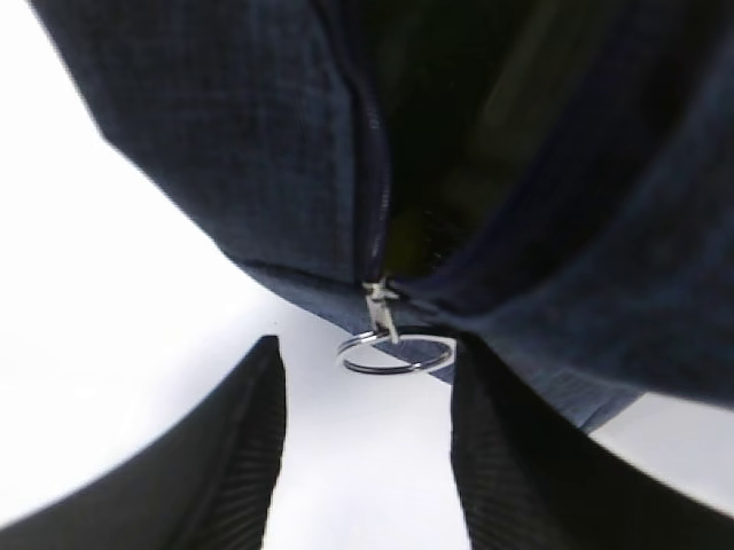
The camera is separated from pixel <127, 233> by 25.9 centimeters.
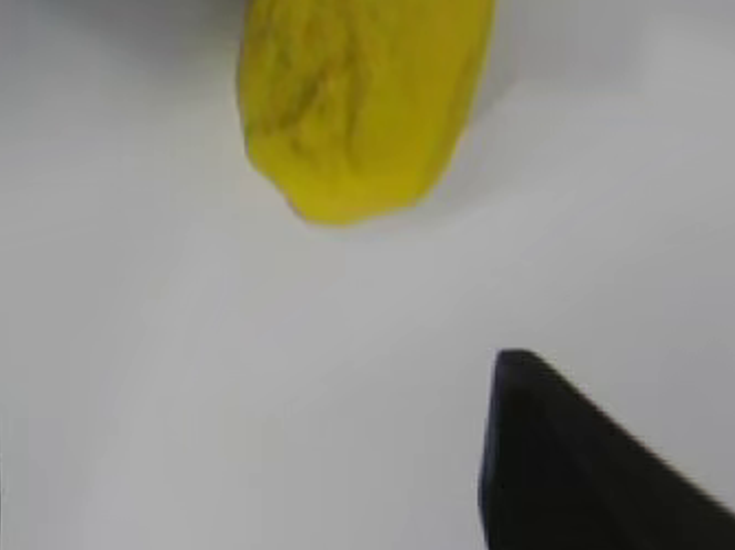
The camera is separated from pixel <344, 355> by 26.2 centimeters.
